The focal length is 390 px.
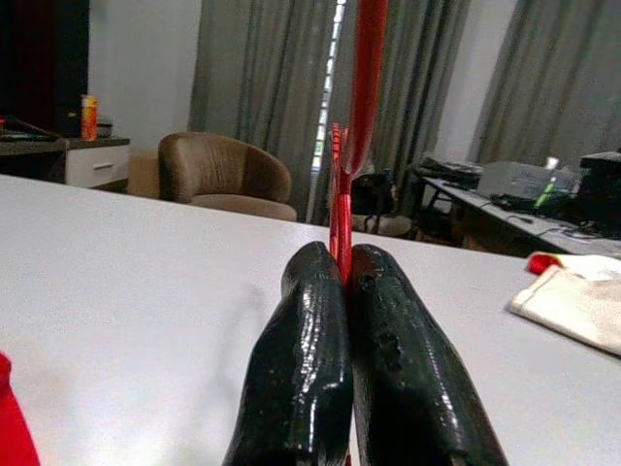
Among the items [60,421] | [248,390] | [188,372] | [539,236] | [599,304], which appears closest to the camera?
[248,390]

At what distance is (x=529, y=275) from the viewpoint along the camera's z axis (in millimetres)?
638

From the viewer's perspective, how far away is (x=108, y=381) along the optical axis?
0.826 feet

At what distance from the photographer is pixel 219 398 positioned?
0.25m

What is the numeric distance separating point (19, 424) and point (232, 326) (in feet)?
0.52

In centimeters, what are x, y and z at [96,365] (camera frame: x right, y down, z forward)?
(-14.6, 9.3, 26.4)

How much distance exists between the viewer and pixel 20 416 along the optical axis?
21.2cm

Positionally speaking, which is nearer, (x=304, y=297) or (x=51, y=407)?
(x=304, y=297)

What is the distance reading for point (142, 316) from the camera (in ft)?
1.09

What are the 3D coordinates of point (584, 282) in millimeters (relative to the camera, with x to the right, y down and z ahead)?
(412, 81, 591)

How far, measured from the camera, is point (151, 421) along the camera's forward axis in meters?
0.23

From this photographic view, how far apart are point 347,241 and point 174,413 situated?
20.1 centimetres

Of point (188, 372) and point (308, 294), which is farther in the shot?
point (188, 372)

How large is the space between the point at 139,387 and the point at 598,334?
0.46 metres

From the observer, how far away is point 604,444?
273mm

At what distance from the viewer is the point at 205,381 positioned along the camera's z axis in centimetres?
26.7

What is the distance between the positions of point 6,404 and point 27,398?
0.036ft
